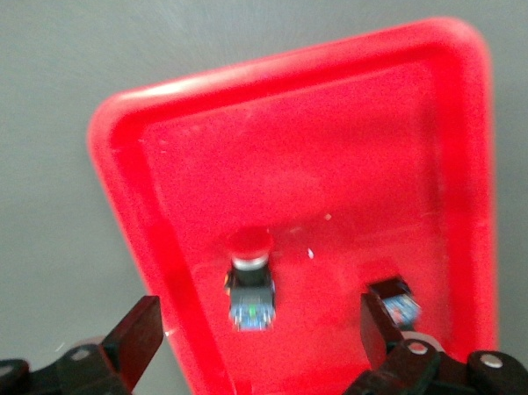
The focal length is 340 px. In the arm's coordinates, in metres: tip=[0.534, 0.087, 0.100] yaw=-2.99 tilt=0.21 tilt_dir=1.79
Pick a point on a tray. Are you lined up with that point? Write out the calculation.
Tray: at (124, 166)
Spot straight below the gripper: (268, 225)
Gap right in the image: about -0.099 m
Gap up in the image: about 0.056 m
Image right, in the arm's axes = (cos(yaw), sin(yaw)) = (cos(-2.99), sin(-2.99)) = (-0.989, -0.151)
Image up, in the arm's axes = (-sin(yaw), cos(yaw)) = (0.151, -0.989)
Move = gap right * image right + gap up * image up = -0.099 * (-0.989, -0.151) + 0.056 * (0.151, -0.989) = (0.106, -0.040) m
New position = tip + move = (0.534, 0.087) + (0.106, -0.040) = (0.640, 0.047) m
Distance to move = sqrt(0.106^2 + (-0.040)^2) = 0.113 m
Lined up (within 0.02 m)? 0.113 >= 0.02, so no
